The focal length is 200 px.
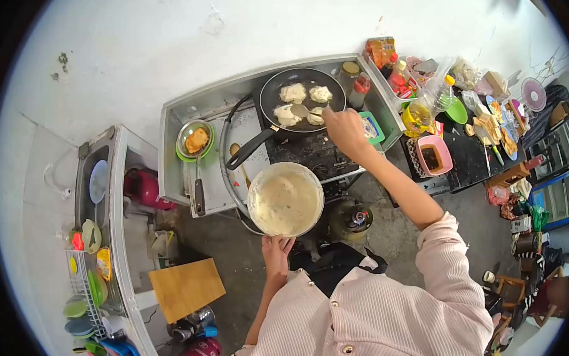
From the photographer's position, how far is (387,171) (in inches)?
12.38

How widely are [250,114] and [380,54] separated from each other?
60.0cm

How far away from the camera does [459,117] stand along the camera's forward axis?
574 mm

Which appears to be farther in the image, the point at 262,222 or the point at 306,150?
the point at 306,150

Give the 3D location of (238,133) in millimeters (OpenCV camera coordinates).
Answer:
(-180, -175, 745)

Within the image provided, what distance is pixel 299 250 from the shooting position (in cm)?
126.0

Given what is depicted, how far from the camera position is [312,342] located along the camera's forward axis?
6.63 inches

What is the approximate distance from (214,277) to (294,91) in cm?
118.7

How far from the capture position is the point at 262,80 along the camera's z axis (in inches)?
24.65

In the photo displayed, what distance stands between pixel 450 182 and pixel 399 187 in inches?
20.38

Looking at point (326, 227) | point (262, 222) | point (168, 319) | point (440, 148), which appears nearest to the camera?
point (262, 222)

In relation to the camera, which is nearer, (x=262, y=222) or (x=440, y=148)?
(x=262, y=222)

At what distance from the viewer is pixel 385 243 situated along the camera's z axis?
1236 millimetres

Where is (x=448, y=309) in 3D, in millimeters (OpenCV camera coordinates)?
(184, 149, 124)

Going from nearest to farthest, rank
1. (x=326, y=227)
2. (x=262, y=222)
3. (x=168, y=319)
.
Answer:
(x=262, y=222), (x=168, y=319), (x=326, y=227)

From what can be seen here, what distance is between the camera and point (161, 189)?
52.2 cm

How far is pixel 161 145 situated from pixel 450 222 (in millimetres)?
817

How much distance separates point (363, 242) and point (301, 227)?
0.975m

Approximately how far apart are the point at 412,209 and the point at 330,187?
0.910 m

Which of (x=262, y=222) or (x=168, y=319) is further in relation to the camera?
(x=168, y=319)

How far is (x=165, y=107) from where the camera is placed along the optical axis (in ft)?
2.039

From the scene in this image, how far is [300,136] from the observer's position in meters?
0.581

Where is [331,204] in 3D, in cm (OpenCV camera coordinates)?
(29.3, 16.4, 120.1)
